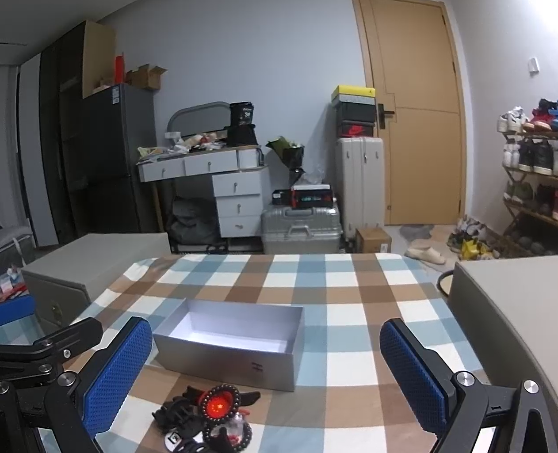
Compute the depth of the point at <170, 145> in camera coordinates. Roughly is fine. 2.2 m
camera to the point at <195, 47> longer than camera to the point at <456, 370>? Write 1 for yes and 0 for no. 1
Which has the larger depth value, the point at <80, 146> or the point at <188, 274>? the point at <80, 146>
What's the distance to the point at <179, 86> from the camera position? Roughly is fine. 2.1 m
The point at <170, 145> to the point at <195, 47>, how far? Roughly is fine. 1.0 m
